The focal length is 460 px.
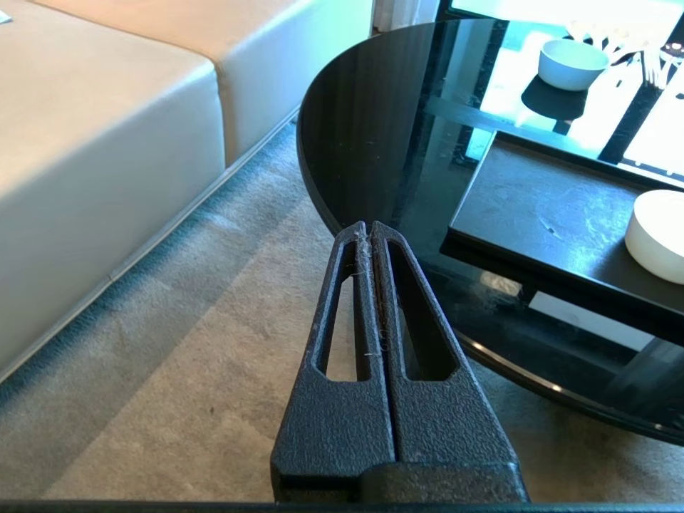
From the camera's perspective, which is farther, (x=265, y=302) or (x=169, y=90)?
(x=265, y=302)

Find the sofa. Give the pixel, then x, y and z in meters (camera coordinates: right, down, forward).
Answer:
(50, 142), at (-0.407, -0.158, 0.636)

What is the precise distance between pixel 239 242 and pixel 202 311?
0.21 m

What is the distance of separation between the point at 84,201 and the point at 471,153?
1.903ft

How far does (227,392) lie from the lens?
84.4 cm

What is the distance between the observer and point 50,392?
0.82 m

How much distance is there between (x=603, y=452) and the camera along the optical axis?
0.82 meters

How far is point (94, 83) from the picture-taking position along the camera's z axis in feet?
2.48

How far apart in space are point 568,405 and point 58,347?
0.89 metres

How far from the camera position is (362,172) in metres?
0.60

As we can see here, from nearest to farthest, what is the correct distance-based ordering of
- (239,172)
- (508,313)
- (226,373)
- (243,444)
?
(508,313) < (243,444) < (226,373) < (239,172)

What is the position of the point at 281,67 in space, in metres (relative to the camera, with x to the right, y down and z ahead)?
(-0.145, -0.447, 1.108)

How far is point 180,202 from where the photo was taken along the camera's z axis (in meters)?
0.96

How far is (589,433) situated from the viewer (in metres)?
0.84

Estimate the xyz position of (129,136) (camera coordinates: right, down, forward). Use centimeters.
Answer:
(-34.2, -19.2, 73.9)

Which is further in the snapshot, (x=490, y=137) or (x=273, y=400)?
(x=273, y=400)

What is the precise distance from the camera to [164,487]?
720 millimetres

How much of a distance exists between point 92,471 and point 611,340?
0.77 metres
